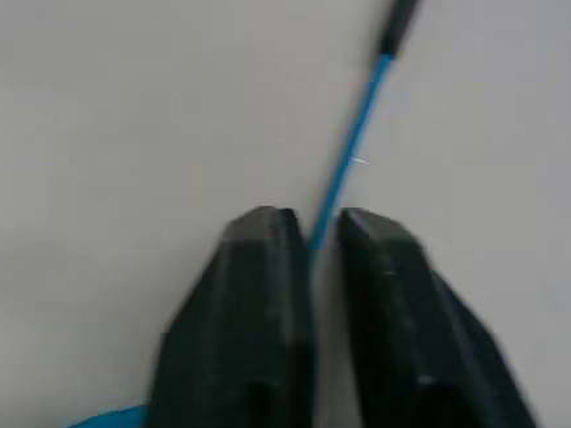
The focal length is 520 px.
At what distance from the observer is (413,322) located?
6.4 cm

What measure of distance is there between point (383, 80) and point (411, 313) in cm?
6.1

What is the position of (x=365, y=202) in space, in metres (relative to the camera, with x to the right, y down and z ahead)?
(0.016, -0.002, 0.103)

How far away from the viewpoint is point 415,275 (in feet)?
0.231

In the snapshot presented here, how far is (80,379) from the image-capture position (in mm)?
87

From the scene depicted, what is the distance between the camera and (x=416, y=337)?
6.3 cm

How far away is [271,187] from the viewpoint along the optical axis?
0.337ft

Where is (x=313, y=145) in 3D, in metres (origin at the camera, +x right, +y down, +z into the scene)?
(0.006, -0.014, 0.105)

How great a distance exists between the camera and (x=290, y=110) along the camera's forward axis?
0.108 m

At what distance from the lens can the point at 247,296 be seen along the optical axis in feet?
0.212

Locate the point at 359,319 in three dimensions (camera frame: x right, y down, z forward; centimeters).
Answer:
(1.1, 1.6, 7.7)

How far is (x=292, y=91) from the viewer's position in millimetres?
109

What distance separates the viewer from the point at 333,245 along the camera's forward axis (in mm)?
98

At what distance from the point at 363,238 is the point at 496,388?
0.028 m
